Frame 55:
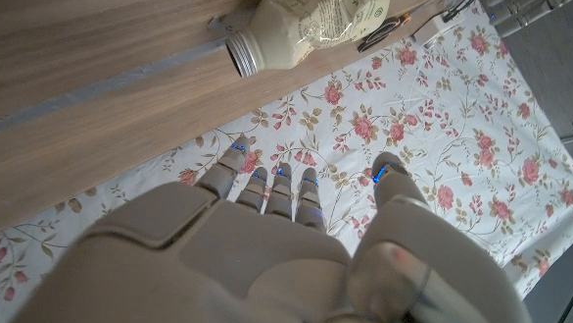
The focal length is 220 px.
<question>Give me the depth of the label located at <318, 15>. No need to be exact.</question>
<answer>Around 204 millimetres.</answer>
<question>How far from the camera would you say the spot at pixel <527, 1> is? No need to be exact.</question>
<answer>About 297 millimetres from the camera.</answer>
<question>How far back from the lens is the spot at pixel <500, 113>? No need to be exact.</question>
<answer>741 millimetres from the camera.</answer>
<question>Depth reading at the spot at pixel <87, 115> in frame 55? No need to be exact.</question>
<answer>It's about 237 millimetres away.</answer>
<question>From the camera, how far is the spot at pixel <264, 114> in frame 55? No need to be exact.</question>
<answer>Close to 538 millimetres.</answer>
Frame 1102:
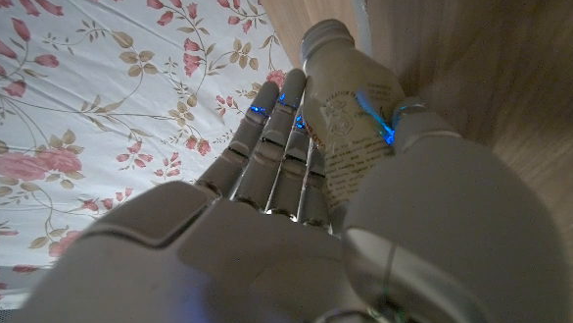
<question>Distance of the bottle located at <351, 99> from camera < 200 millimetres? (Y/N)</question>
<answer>Y</answer>
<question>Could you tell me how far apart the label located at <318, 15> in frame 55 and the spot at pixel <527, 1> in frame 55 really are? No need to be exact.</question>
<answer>Close to 326 millimetres.</answer>
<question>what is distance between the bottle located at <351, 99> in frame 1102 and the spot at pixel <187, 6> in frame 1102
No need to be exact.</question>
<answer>371 millimetres</answer>
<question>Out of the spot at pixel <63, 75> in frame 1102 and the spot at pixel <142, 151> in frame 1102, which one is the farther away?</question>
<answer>It would be the spot at pixel <142, 151> in frame 1102.</answer>
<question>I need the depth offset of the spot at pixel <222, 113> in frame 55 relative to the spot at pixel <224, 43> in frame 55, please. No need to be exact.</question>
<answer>The spot at pixel <222, 113> in frame 55 is farther by 179 millimetres.</answer>
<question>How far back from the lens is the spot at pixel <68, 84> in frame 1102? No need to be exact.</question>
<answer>I'd say 339 millimetres.</answer>
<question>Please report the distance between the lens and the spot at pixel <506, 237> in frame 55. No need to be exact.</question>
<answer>I'd estimate 663 millimetres.</answer>
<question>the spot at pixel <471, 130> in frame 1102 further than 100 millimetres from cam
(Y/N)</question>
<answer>Y</answer>
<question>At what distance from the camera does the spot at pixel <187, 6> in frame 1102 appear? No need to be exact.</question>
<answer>About 353 millimetres from the camera.</answer>
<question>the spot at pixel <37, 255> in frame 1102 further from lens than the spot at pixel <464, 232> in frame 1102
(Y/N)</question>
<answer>Y</answer>
